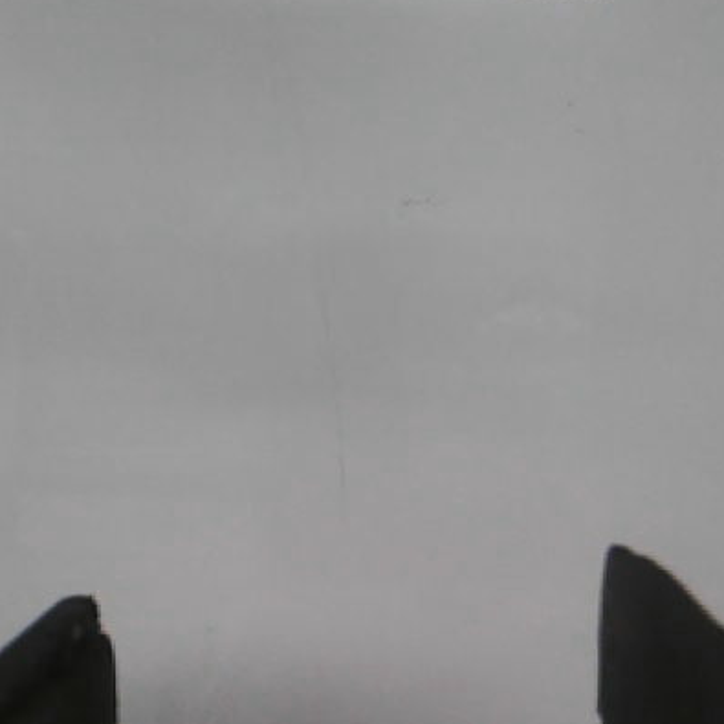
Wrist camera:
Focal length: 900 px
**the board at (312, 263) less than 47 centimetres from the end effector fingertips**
Yes

